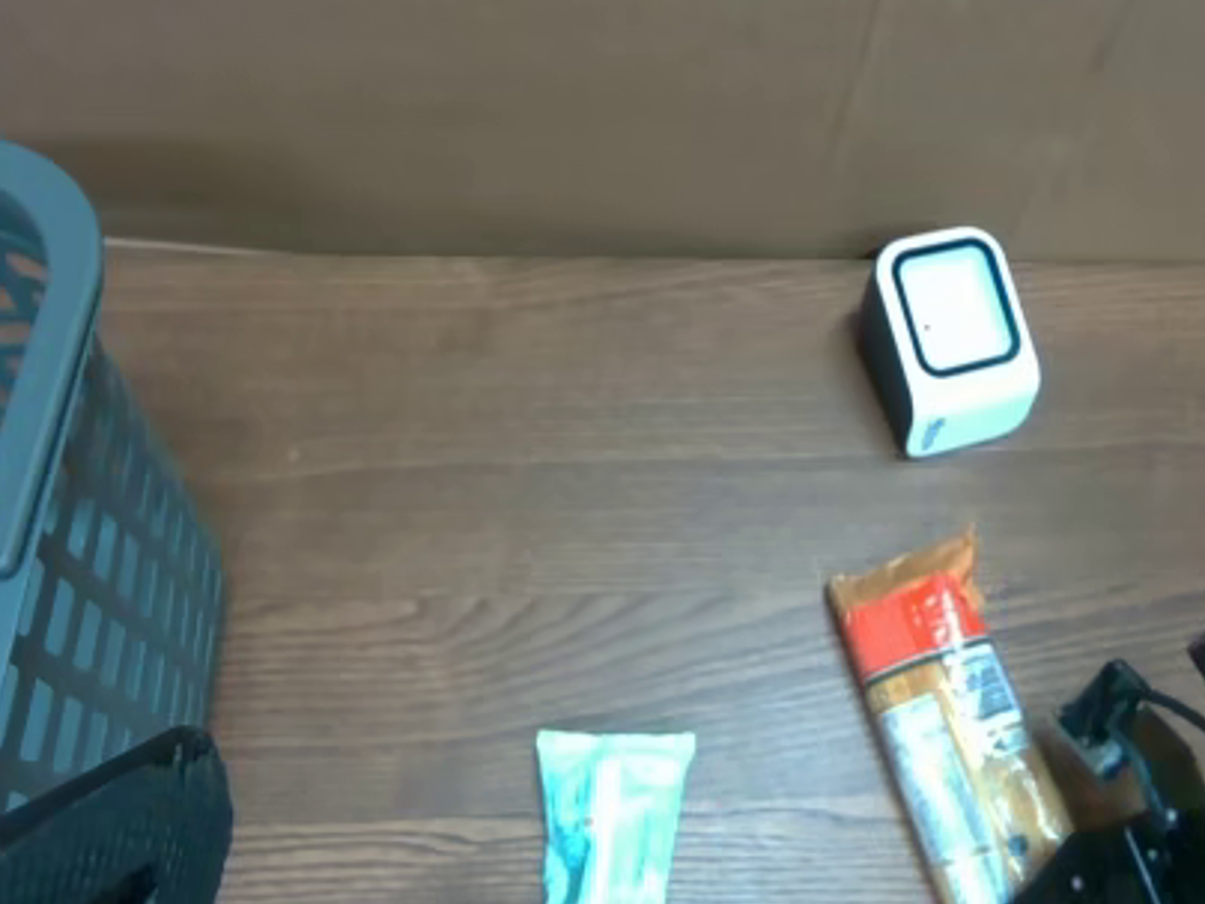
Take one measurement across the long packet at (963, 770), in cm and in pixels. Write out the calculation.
Actual size ≈ 7.8 cm
Opposite edges: (902, 792), (1032, 747)
Apparent size = √((1032 - 902)² + (792 - 747)²) = 138 px
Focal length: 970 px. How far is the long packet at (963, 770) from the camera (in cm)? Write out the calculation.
Distance = focal length · actual size / apparent size = 970 · 7.8 / 138 = 54.8 cm
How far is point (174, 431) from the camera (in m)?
0.61
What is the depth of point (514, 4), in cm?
52.7
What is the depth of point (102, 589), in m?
0.38
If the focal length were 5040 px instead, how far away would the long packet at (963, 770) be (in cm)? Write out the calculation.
Distance = focal length · actual size / apparent size = 5040 · 7.8 / 138 = 284.9 cm
